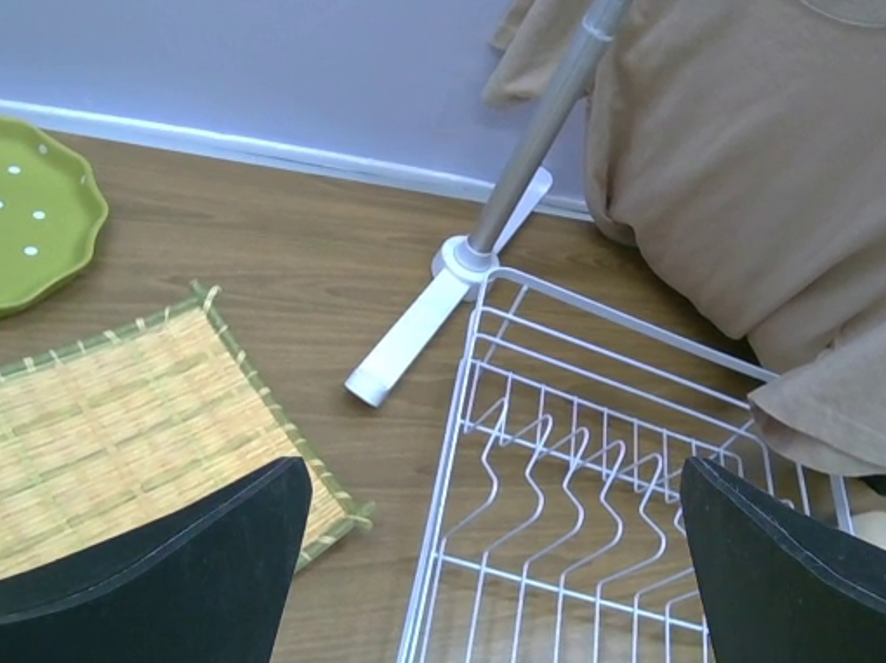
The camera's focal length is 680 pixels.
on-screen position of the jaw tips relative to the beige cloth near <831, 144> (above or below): below
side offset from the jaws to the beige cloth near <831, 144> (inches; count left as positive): -8.5
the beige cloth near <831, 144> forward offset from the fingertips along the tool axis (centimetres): 33.5
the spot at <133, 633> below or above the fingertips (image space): below
